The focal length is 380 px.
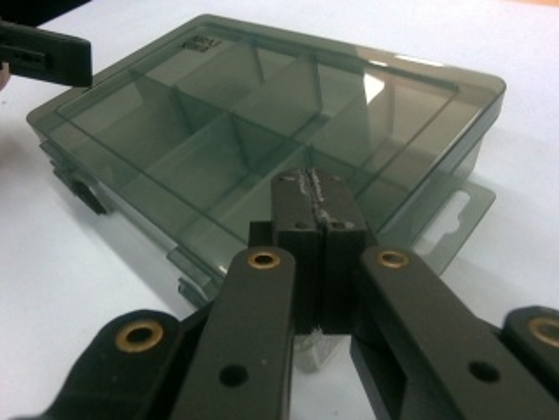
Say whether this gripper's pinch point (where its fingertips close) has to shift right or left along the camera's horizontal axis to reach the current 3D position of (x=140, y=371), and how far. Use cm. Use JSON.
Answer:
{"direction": "left", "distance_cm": 2.7}

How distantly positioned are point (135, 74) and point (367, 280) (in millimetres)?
215

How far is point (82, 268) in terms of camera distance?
0.189m

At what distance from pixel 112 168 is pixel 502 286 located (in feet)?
0.561

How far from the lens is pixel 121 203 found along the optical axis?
0.170 meters

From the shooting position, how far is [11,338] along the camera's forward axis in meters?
0.170

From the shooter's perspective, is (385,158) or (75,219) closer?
(385,158)

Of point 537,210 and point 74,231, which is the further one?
point 74,231

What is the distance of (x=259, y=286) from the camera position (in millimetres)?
67

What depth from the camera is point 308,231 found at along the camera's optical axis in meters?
0.081

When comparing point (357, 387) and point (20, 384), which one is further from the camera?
point (20, 384)

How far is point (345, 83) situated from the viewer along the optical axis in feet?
0.669

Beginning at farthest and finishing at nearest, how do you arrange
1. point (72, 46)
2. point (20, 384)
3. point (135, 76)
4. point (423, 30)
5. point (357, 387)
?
point (423, 30) → point (135, 76) → point (72, 46) → point (20, 384) → point (357, 387)

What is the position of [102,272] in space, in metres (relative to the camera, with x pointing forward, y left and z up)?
(0.185, 0.087, -0.030)

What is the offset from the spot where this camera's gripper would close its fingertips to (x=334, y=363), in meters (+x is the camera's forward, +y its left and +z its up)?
(0.022, -0.011, -0.048)

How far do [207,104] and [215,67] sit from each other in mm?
31

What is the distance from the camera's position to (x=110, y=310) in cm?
16.9

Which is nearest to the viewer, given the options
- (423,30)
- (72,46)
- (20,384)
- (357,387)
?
(357,387)

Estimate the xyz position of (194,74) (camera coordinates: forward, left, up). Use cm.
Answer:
(22.4, 5.0, 8.0)

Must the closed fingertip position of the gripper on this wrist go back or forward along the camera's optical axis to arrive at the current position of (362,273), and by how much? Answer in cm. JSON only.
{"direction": "back", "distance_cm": 3.8}

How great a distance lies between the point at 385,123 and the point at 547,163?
8.6 cm

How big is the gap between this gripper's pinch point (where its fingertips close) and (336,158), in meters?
0.046

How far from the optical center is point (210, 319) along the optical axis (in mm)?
59

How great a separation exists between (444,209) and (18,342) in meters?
0.199

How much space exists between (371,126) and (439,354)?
0.408 feet

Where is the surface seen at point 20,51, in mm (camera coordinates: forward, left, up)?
(192, 133, 81)

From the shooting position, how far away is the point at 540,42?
0.246 meters
